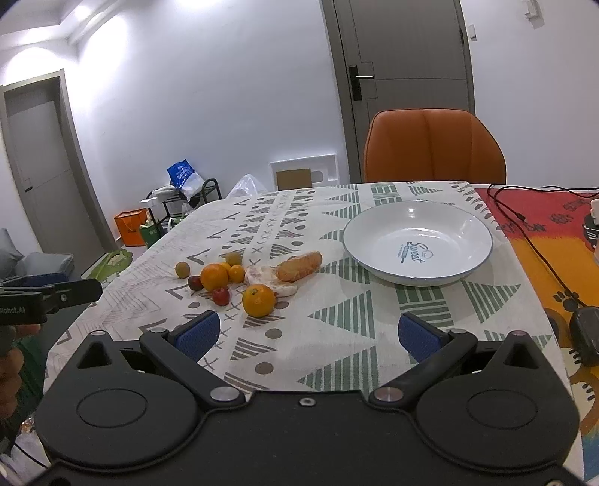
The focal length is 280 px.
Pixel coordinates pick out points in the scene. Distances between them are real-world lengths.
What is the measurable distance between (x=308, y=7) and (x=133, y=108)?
5.332ft

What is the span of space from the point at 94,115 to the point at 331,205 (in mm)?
2793

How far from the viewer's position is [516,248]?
34.8 cm

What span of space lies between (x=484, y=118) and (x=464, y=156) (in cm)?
93.2

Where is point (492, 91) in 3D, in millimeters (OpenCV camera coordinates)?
(1027, -867, 1118)

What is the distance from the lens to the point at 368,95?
61.48 inches

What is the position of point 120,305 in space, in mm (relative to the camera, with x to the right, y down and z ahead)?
(-310, 98, 381)

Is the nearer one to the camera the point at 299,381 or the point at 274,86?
the point at 299,381

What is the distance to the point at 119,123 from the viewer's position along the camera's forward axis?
1928 mm

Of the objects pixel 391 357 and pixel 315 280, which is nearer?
pixel 391 357

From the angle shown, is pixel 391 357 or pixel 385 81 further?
pixel 385 81

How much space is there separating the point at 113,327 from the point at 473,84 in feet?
6.730

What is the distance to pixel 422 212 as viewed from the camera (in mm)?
428

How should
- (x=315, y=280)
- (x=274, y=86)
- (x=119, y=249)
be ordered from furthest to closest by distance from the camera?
(x=119, y=249), (x=274, y=86), (x=315, y=280)

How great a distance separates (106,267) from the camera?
2.163m

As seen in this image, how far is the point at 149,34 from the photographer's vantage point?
57.95 inches

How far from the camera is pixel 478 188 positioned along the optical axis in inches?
22.25

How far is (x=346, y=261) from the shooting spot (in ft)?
1.288

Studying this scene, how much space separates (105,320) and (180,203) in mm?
1948

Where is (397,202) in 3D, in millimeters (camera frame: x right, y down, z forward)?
(149, -73, 444)

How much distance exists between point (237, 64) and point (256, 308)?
1880 mm

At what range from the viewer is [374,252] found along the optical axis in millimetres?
394

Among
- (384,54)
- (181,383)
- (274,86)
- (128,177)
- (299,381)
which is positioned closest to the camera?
(181,383)
